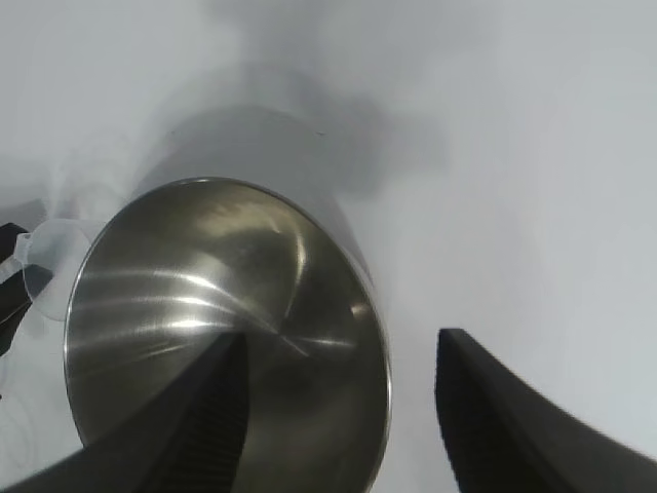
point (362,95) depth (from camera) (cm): 36
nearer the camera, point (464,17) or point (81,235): point (464,17)
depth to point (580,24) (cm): 32
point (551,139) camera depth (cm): 32
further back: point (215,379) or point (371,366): point (371,366)
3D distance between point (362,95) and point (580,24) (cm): 14
